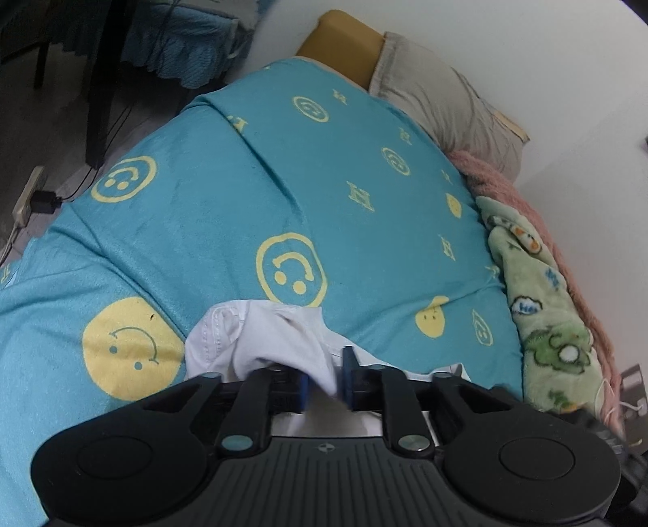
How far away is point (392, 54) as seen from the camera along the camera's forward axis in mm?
722

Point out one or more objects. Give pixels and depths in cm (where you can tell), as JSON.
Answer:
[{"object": "green cartoon blanket", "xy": [539, 300], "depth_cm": 56.6}, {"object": "mustard cushion", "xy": [340, 41], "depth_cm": 72.3}, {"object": "teal smiley-print bed cover", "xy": [284, 195], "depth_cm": 31.9}, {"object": "white garment", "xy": [259, 341]}, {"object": "beige pillow", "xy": [442, 101], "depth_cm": 76.7}]

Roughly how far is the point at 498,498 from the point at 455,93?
1041mm

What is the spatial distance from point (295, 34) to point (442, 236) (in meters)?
0.932

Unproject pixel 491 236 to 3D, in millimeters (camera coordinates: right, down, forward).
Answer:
(409, -119, 667)

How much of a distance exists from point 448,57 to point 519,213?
644 millimetres

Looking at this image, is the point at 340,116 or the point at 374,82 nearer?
the point at 340,116

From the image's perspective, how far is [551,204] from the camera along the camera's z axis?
3.153ft

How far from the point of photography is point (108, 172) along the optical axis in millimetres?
237

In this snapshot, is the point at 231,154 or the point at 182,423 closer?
the point at 182,423

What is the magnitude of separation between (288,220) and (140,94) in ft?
3.209

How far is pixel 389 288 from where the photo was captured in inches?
13.48

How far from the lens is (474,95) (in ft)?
2.580

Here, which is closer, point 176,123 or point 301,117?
point 176,123

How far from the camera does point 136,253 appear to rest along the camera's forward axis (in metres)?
0.189

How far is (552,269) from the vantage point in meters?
0.608

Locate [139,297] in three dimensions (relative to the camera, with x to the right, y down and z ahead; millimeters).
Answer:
(-127, 9, 176)

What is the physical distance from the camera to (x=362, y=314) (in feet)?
0.970
